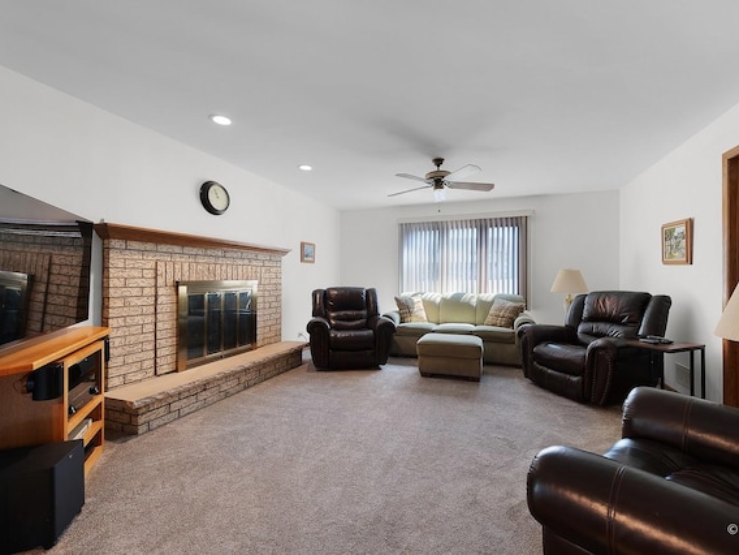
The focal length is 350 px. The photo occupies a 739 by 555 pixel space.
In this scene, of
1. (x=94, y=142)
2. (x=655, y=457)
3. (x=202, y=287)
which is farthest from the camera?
(x=202, y=287)

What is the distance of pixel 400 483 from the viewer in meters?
1.93

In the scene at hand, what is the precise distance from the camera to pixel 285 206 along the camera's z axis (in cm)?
513

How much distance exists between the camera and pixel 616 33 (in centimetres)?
180

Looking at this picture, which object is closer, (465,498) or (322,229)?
(465,498)

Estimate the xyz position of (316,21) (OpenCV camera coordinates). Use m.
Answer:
(-0.27, -1.30, 1.79)

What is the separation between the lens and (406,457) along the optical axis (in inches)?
86.7

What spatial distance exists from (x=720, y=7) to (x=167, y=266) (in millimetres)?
4052

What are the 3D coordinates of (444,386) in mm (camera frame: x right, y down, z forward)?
(789, 1140, 3654)

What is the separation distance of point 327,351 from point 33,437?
2.73 m

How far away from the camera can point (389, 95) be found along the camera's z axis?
8.18 feet

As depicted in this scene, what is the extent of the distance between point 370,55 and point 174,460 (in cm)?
272

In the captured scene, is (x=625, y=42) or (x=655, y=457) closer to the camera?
(x=655, y=457)

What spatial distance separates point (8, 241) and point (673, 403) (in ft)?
10.2

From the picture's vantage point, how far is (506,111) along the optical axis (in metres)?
2.70

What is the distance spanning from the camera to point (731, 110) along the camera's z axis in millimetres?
2571

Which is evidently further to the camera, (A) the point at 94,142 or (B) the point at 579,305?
(B) the point at 579,305

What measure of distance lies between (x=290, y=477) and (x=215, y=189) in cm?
304

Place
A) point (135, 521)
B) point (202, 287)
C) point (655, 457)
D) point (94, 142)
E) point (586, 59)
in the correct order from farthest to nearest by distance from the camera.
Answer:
point (202, 287)
point (94, 142)
point (586, 59)
point (135, 521)
point (655, 457)

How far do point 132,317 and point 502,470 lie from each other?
302cm

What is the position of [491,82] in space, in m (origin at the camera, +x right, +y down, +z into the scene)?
(0.81, -1.29, 2.30)

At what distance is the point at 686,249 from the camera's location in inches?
126

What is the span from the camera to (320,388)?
3.57 metres
